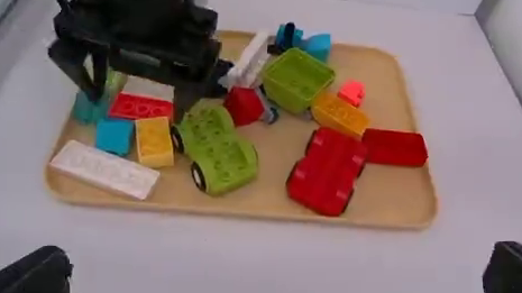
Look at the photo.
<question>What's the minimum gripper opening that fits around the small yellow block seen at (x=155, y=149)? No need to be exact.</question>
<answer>3 cm</answer>
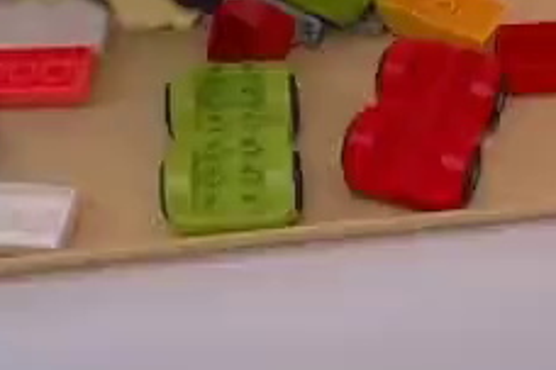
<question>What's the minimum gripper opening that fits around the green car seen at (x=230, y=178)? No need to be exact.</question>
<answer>5 cm</answer>
